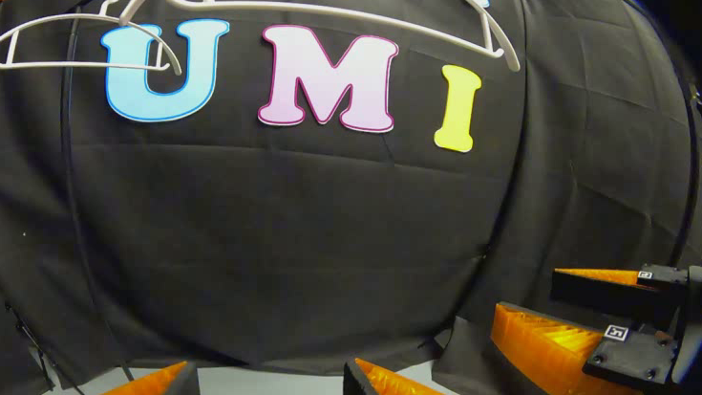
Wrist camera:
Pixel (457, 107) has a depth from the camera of 74 cm.
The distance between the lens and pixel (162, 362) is 73 cm.
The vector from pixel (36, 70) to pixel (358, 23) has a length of 81 cm.
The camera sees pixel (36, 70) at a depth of 39 cm.
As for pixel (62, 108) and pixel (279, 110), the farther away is pixel (279, 110).
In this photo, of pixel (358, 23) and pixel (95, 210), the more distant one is pixel (358, 23).
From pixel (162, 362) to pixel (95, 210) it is 66 cm.
